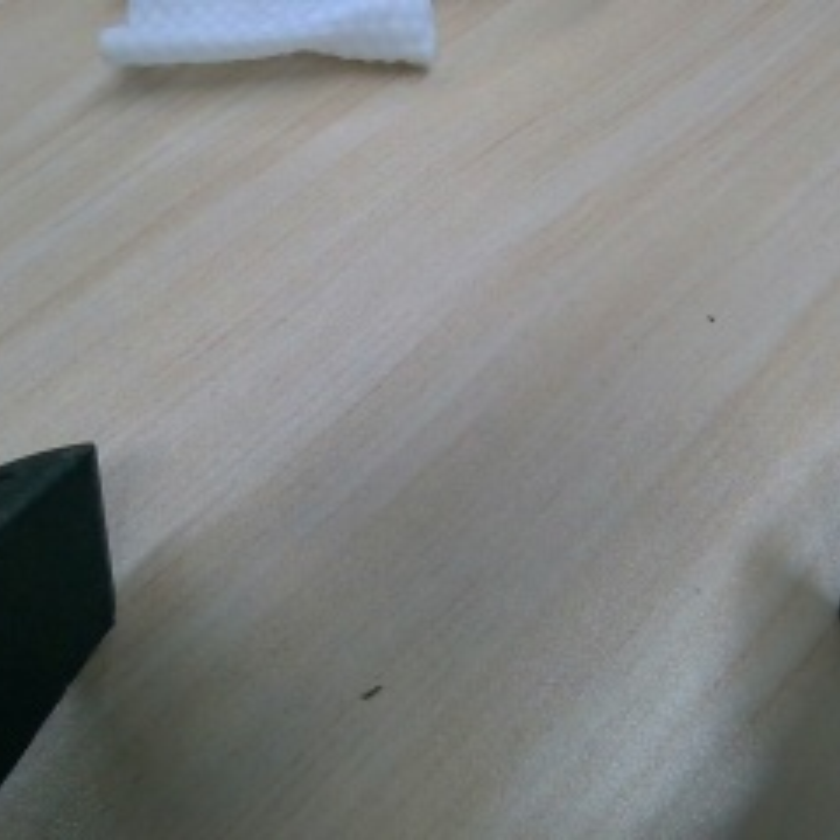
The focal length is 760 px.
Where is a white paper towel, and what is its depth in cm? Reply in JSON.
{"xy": [222, 40], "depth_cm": 13.1}
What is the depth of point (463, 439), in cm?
10.8
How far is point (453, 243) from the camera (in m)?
0.124
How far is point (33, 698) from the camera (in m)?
0.070
